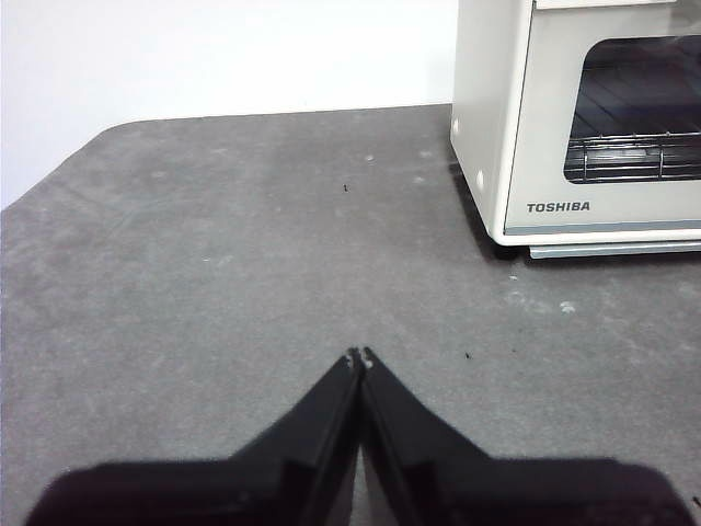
how far forward must the claw go to be level with the oven
Give it in m. Just the number. -> 0.217
how far should the hand go to the side and up or down to be in front of the oven
Give it in m. Just the number. Positive means right and down. -> [+0.135, -0.036]
